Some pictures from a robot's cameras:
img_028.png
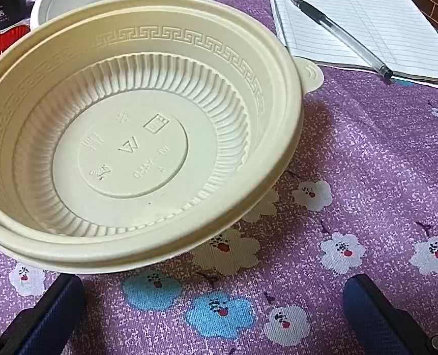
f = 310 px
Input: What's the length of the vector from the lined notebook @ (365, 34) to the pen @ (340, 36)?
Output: 0.030 meters
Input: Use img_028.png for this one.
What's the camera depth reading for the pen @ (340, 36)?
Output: 0.224 meters
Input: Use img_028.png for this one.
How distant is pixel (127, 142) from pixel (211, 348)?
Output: 0.106 meters
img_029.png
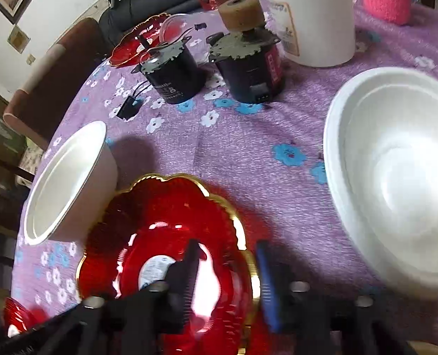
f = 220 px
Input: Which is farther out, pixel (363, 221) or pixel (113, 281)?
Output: pixel (113, 281)
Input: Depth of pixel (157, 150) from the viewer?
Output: 0.210 meters
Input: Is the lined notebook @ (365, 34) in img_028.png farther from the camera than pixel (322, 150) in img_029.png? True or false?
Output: true
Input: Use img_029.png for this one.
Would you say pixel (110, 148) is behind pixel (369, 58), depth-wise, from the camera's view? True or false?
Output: true
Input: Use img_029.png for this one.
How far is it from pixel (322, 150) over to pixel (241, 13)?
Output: 0.119 meters
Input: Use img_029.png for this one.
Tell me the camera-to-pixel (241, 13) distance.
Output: 0.126 meters
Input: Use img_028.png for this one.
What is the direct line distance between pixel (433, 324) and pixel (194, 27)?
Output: 0.181 meters
